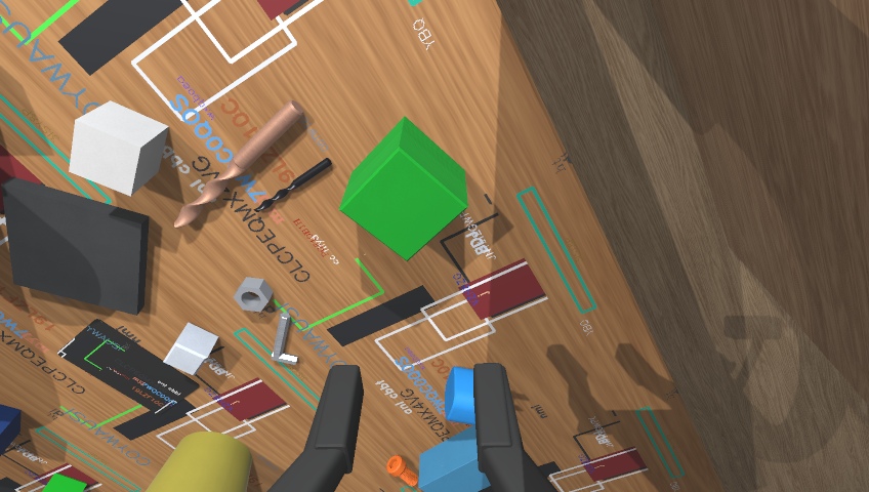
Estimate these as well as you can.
- required lateral move for the hex key near (281, 341): left
- the nut near (253, 300) L/R of the jaws: left
- the charger near (460, 396) or the block near (406, 191) closer to end-of-arm tool: block
- gripper tip distance to the cube near (117, 148) (m): 0.193
- closest to fingertips between the drill bit near (296, 183) and the block near (191, 349): drill bit
- jaw tip to the drill bit near (243, 159) distance (m): 0.172
